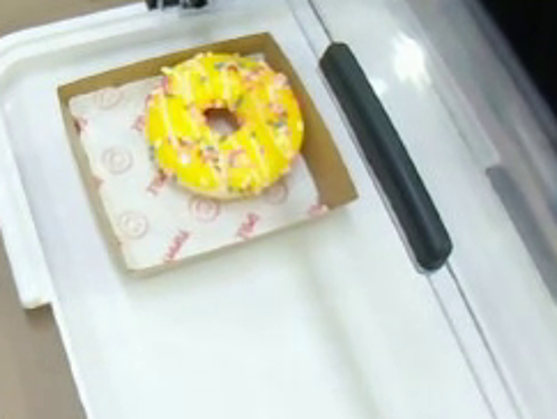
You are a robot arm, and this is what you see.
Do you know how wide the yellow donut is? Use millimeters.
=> Around 93mm.
